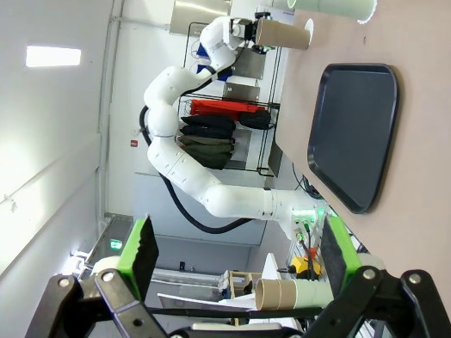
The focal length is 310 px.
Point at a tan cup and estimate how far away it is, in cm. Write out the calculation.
Position in the image: (274, 33)
Opposite edges: (281, 47), (284, 24)
Span in pixels = √((284 − 281)² + (47 − 24)²) = 23 px
Actual span ≈ 7.0 cm
Depth = focal length × actual span / span in pixels = 310 × 7.0 / 23 = 94.3 cm
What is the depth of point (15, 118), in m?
2.270
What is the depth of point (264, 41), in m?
0.885
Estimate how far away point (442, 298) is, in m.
0.275
